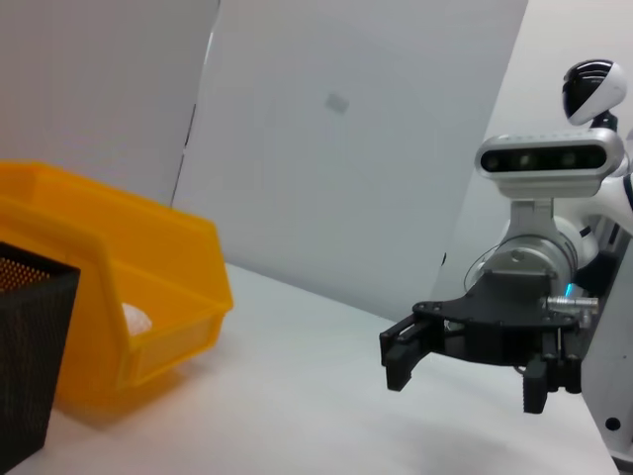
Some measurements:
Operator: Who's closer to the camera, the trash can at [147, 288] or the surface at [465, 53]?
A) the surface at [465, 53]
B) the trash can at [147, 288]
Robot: B
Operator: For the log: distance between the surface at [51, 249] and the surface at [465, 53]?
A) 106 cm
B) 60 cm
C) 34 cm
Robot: B
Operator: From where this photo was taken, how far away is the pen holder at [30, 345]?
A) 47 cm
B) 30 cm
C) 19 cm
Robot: B
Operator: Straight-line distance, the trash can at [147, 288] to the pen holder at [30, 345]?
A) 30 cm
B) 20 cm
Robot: B
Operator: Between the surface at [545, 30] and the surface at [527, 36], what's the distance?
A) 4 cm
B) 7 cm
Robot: B
